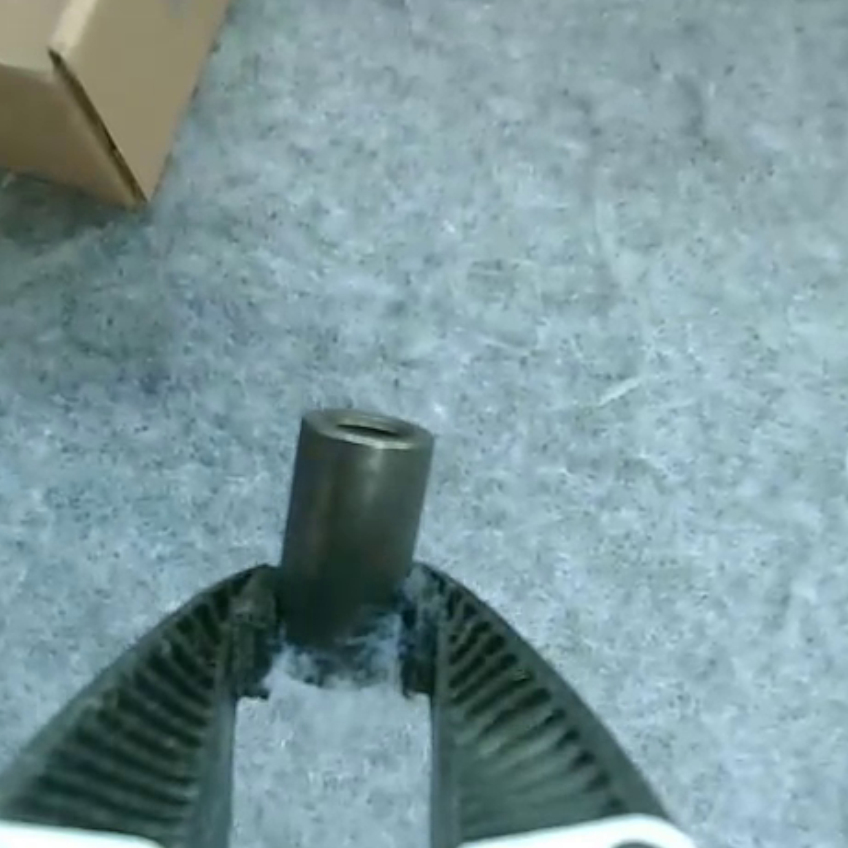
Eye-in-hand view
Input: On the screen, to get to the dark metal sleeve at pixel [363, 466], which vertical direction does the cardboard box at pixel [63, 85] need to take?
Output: Down.
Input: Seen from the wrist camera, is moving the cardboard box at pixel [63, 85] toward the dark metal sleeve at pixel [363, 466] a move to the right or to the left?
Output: Right.
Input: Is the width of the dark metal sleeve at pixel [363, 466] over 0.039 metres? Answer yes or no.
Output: No.
